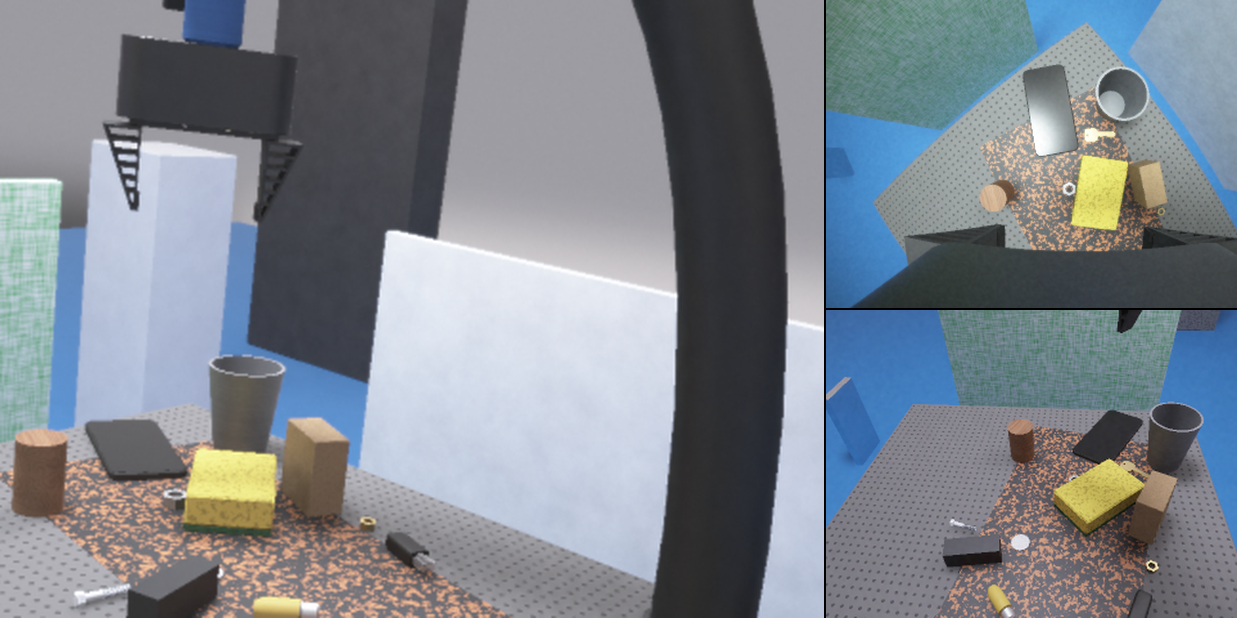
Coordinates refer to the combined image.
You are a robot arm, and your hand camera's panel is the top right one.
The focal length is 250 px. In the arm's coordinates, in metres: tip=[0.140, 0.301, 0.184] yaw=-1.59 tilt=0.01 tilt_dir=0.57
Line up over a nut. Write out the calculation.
Nut: pixel (1072, 191)
Where the gripper would land: (1067, 185)
Error right in the picture ~ 0.007 m
Error up in the picture ~ -0.007 m
Picture right, in the arm's axes = (cos(yaw), sin(yaw)) = (cos(-1.59), sin(-1.59)) = (-0.019, -1.000)
Picture up, in the arm's axes = (-sin(yaw), cos(yaw)) = (1.000, -0.019)
Move = error right * picture right + error up * picture up = 0.007 * (-0.019, -1.000) + (-0.007) * (1.000, -0.019) = (-0.007, -0.007) m
Goal = tip + move = (0.140, 0.301) + (-0.007, -0.007) = (0.133, 0.294) m
Length of the move = sqrt((-0.007)**2 + (-0.007)**2) = 0.010 m
Lined up to begin with (within 0.02 m)? 0.010 < 0.02, so yes
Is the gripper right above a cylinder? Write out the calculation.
Cylinder: pixel (997, 195)
Where the gripper would land: (1067, 185)
Error right in the picture ~ -0.103 m
Error up in the picture ~ -0.010 m
Picture right, in the arm's axes = (cos(yaw), sin(yaw)) = (cos(-1.59), sin(-1.59)) = (-0.019, -1.000)
Picture up, in the arm's axes = (-sin(yaw), cos(yaw)) = (1.000, -0.019)
Move = error right * picture right + error up * picture up = -0.103 * (-0.019, -1.000) + (-0.010) * (1.000, -0.019) = (-0.008, 0.103) m
Goal = tip + move = (0.140, 0.301) + (-0.008, 0.103) = (0.132, 0.404) m
Length of the move = sqrt((-0.008)**2 + 0.103**2) = 0.103 m
Lined up (within 0.02 m)? 0.103 >= 0.02, so no
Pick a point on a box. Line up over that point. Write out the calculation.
Box: pixel (1148, 182)
Where the gripper would land: (1067, 185)
Error right in the picture ~ 0.113 m
Error up in the picture ~ 0.014 m
Picture right, in the arm's axes = (cos(yaw), sin(yaw)) = (cos(-1.59), sin(-1.59)) = (-0.019, -1.000)
Picture up, in the arm's axes = (-sin(yaw), cos(yaw)) = (1.000, -0.019)
Move = error right * picture right + error up * picture up = 0.113 * (-0.019, -1.000) + 0.014 * (1.000, -0.019) = (0.012, -0.113) m
Goal = tip + move = (0.140, 0.301) + (0.012, -0.113) = (0.152, 0.188) m
Length of the move = sqrt(0.012**2 + (-0.113)**2) = 0.114 m
Lined up to begin with (within 0.02 m)? 0.114 >= 0.02, so no
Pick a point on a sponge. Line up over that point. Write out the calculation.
Sponge: pixel (1099, 193)
Where the gripper would land: (1067, 185)
Error right in the picture ~ 0.048 m
Error up in the picture ~ -0.006 m
Picture right, in the arm's axes = (cos(yaw), sin(yaw)) = (cos(-1.59), sin(-1.59)) = (-0.019, -1.000)
Picture up, in the arm's axes = (-sin(yaw), cos(yaw)) = (1.000, -0.019)
Move = error right * picture right + error up * picture up = 0.048 * (-0.019, -1.000) + (-0.006) * (1.000, -0.019) = (-0.007, -0.048) m
Goal = tip + move = (0.140, 0.301) + (-0.007, -0.048) = (0.133, 0.253) m
Length of the move = sqrt((-0.007)**2 + (-0.048)**2) = 0.049 m
Lined up to begin with (within 0.02 m)? 0.049 >= 0.02, so no
